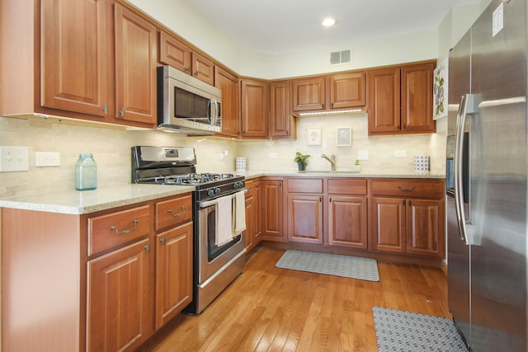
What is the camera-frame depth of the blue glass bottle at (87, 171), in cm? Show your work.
Edges: (85, 153), (85, 190)
Physical span across the view ~ 23.4 cm
Apparent span = 190 - 153 = 37 px
Focal length ~ 280 px
Depth = focal length * physical span / apparent span = 280 * 23.4 / 37 = 177.1 cm
